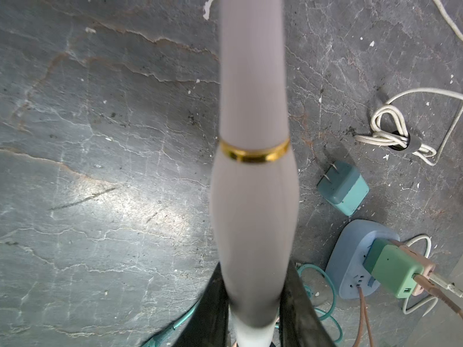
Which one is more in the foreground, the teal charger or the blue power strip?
The teal charger
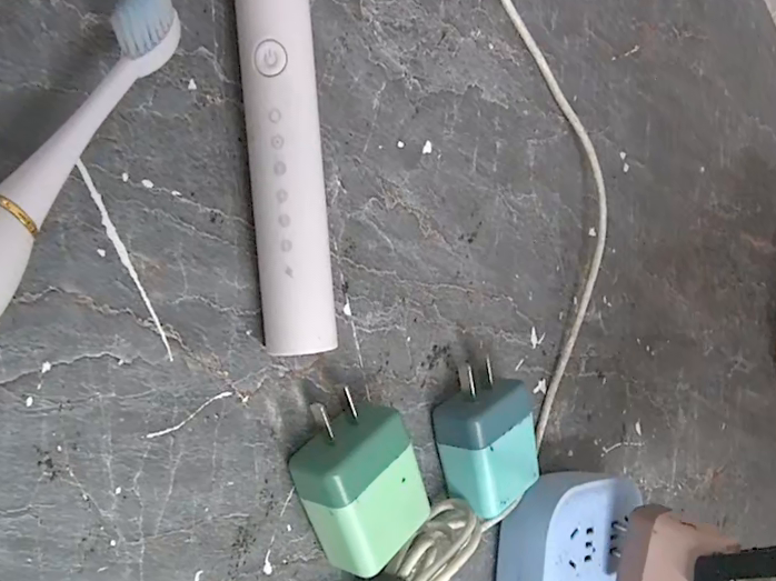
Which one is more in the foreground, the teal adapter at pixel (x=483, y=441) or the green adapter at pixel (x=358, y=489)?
The green adapter
